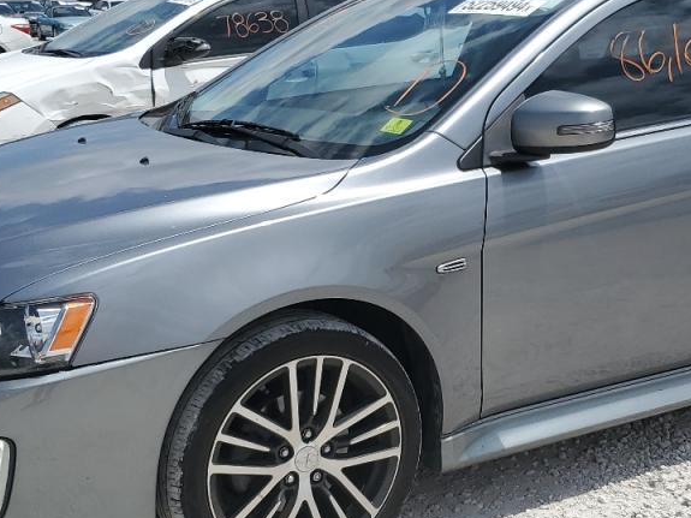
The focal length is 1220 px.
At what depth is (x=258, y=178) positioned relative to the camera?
135 inches

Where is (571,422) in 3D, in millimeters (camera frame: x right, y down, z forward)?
(695, 503, 3695)

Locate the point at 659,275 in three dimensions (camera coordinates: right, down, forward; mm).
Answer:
(989, 53, 3778)

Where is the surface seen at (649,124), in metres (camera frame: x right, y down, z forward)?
(0.96, -0.43, 3.81)

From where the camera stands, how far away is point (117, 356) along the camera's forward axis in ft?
9.90

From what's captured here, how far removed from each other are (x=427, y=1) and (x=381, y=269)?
1.34 metres

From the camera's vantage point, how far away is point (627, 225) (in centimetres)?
369

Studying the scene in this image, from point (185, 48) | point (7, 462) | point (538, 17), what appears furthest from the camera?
point (185, 48)

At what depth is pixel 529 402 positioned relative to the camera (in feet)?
12.1

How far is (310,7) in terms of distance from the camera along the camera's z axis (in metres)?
8.98

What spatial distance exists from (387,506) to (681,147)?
1.47 metres

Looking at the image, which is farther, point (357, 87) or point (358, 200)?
point (357, 87)

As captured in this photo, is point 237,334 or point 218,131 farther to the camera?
point 218,131

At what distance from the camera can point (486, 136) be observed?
3529mm

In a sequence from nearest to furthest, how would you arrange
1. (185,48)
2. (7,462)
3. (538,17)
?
(7,462)
(538,17)
(185,48)

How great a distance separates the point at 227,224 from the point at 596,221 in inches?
45.1

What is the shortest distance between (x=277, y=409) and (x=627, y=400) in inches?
48.0

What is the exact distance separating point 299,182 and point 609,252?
1.00m

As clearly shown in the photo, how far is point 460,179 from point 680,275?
2.86 feet

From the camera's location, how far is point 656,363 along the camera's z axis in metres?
3.87

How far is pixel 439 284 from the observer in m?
3.41

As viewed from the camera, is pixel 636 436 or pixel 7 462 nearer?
pixel 7 462

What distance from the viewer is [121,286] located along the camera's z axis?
304 cm
